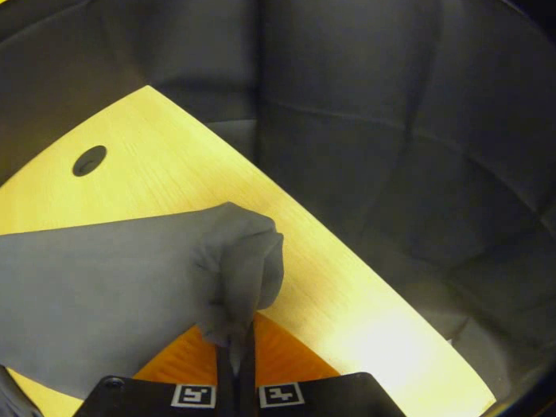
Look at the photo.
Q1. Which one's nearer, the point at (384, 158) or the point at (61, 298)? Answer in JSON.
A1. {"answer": "point at (61, 298)"}

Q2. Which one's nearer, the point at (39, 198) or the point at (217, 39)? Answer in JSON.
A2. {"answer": "point at (39, 198)"}

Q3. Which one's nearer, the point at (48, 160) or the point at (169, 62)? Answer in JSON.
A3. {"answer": "point at (48, 160)"}

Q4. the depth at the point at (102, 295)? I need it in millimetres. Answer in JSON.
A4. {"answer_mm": 154}

